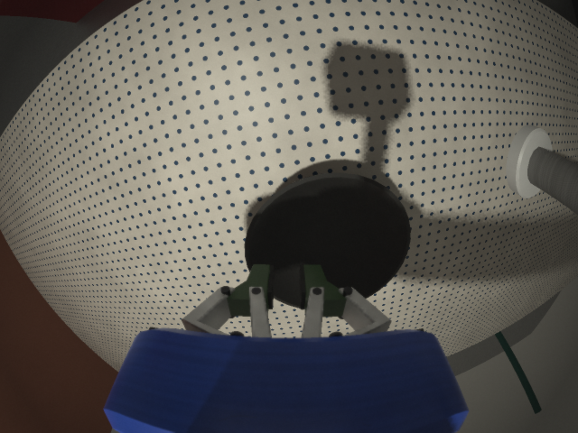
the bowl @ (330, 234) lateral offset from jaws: 4.1 centimeters to the right.
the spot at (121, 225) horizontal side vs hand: Left.
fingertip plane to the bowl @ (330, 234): 8.3 centimeters.
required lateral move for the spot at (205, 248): Left.
